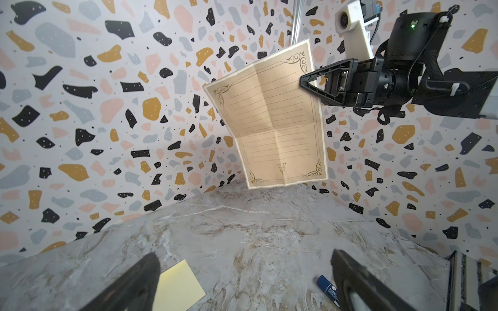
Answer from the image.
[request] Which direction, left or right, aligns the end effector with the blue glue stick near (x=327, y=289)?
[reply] Right for the blue glue stick near (x=327, y=289).
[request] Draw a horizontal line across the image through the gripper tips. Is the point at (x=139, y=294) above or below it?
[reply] The point at (x=139, y=294) appears below the gripper tips in the image.
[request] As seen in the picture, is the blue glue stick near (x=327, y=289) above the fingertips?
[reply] No.
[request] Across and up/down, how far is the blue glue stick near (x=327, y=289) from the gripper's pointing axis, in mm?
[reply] The in-plane displacement from the gripper axis to the blue glue stick near (x=327, y=289) amounts to 194 mm right and 336 mm down.
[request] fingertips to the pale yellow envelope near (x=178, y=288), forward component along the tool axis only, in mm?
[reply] Still 182 mm.
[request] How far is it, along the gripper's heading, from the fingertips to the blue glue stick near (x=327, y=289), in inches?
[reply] 6.9 in along the approach axis.
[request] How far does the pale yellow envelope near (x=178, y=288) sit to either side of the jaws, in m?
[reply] Roughly 0.154 m left for the pale yellow envelope near (x=178, y=288).
